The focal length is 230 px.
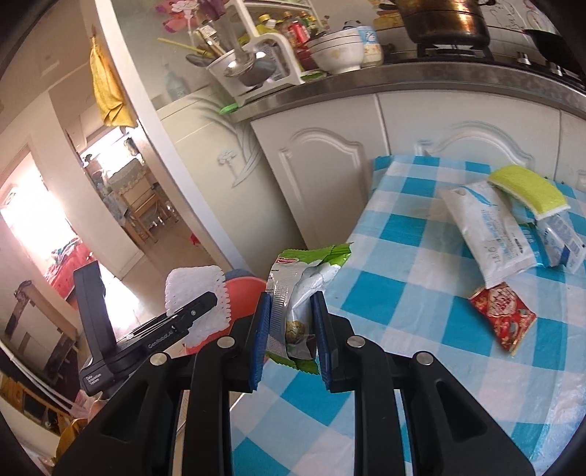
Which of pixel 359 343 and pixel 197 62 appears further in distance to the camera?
pixel 197 62

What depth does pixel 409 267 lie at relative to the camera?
232 millimetres

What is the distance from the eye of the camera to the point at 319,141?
0.535 meters

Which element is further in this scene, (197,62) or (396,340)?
(197,62)

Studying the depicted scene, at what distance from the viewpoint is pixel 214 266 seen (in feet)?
0.830

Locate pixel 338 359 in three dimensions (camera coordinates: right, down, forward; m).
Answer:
(0.015, 0.041, 0.070)

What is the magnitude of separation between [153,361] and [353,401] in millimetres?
166

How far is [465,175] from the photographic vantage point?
0.306 metres

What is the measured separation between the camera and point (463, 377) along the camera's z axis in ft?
0.414

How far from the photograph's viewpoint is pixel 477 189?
0.679ft

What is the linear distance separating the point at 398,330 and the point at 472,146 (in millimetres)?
390

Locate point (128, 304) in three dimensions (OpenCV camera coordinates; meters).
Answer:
(-1.451, 0.547, 1.521)

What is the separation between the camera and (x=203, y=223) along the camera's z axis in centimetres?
63.4

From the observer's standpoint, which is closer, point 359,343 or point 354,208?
point 359,343

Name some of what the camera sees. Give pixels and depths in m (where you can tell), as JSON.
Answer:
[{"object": "blue checked tablecloth", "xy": [421, 311], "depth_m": 0.190}, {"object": "red wrapper", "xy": [504, 314]}, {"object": "yellow sponge", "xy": [527, 188]}, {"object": "foam sleeve", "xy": [190, 286], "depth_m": 0.233}, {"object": "white pouch", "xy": [487, 234], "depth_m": 0.179}, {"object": "basin", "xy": [245, 289], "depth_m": 0.450}]

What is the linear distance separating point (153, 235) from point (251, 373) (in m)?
2.870

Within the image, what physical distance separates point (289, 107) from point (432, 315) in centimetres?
54.9

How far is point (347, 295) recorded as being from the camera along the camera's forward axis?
0.780 feet
